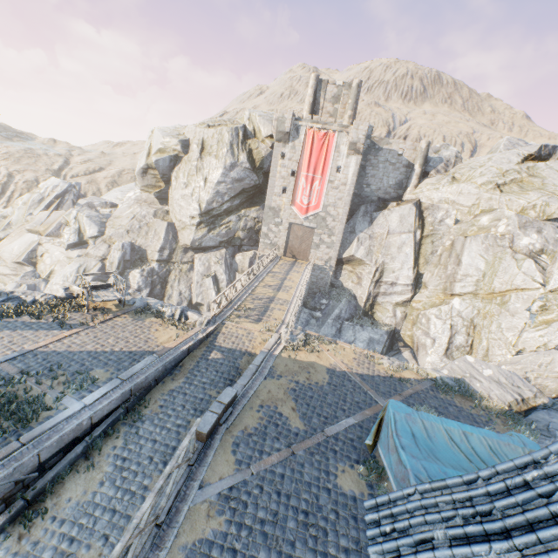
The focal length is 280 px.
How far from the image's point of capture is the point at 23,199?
38938 millimetres

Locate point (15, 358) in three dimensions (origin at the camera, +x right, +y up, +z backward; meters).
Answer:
(-9.62, -2.91, -10.18)

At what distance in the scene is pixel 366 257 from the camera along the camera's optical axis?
98.3 feet

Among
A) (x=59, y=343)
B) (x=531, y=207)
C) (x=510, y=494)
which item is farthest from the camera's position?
(x=531, y=207)

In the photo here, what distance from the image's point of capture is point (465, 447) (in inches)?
233

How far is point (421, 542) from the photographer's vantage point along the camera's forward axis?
3209mm

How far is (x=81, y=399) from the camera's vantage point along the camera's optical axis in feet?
29.5

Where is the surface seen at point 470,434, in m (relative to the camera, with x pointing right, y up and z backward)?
(4.24, -3.45, -6.18)

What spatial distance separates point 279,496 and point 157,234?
32850mm

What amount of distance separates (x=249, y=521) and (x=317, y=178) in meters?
28.3

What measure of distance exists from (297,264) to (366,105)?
5960cm

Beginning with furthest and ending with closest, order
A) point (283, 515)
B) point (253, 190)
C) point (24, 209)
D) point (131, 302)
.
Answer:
point (24, 209)
point (253, 190)
point (131, 302)
point (283, 515)

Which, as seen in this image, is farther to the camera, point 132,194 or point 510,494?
point 132,194

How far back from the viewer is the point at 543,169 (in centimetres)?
2514

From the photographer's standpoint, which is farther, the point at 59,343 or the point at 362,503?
the point at 59,343

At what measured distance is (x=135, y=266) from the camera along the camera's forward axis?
32.9 metres

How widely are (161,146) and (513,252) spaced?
3790 cm

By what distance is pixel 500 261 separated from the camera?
2145 centimetres

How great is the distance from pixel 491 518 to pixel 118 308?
16.1m

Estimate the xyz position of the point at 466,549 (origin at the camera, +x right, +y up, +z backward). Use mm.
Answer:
(1956, -2831, -2918)

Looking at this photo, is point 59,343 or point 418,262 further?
point 418,262

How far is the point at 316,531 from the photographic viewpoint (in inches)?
261

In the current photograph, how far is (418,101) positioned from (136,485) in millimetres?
100003
